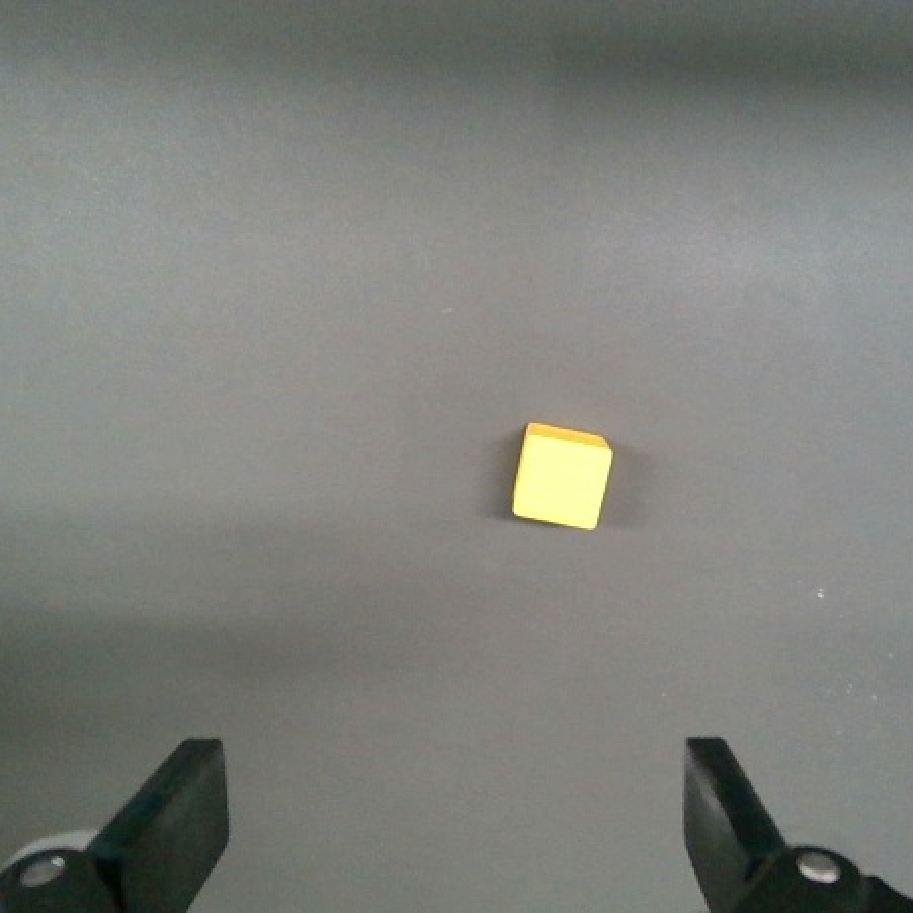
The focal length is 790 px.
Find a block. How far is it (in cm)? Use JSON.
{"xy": [561, 476], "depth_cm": 46.1}
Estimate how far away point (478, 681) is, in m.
0.545
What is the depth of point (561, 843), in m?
0.571
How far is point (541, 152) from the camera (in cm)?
47.0
